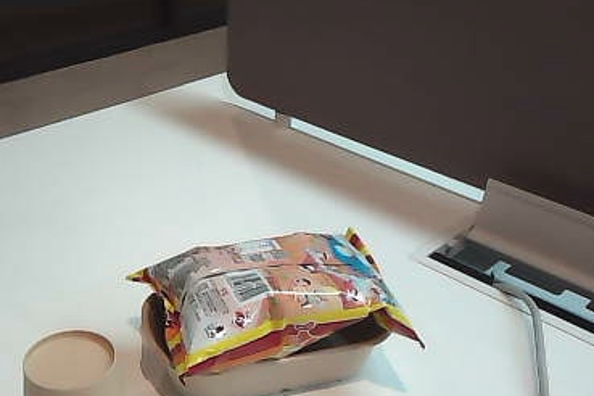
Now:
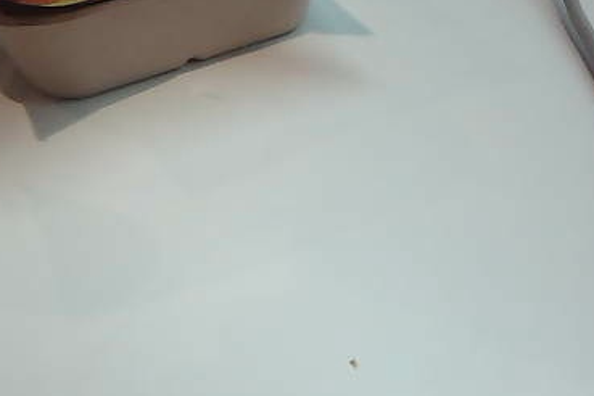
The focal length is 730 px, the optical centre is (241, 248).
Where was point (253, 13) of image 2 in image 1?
[329, 370]
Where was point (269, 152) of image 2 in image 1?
out of view
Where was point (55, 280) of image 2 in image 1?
out of view
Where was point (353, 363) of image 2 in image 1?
out of view
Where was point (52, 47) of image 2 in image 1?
[199, 382]
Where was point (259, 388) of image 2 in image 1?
out of view
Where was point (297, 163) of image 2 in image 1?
out of view
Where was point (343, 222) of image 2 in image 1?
out of view
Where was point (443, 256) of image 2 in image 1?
out of view
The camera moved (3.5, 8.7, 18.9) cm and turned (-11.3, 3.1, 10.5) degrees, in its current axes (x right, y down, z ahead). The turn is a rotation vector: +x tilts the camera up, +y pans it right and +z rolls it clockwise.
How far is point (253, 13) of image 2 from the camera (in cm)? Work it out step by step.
Match in image 1: (329, 370)
Lens distortion: small
Without the rotation = (329, 370) rotated by (11.3, -3.1, -10.5) degrees = (296, 211)
Disparity in y = 211 - 13 = 198 px
Pixels from centre = 211 - 248 = -37 px
Depth = (focal length · move down - pixels from centre · move ahead) / disparity = (730 · 8.7 - (-37) · 18.9) / 198 = (6351 - (-699.3)) / 198 = 7050.3 / 198 = 35.6 cm
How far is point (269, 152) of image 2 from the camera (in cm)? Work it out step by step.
Match in image 1: out of view, so can't triangulate
Depth by eye ≈ 31.0 cm
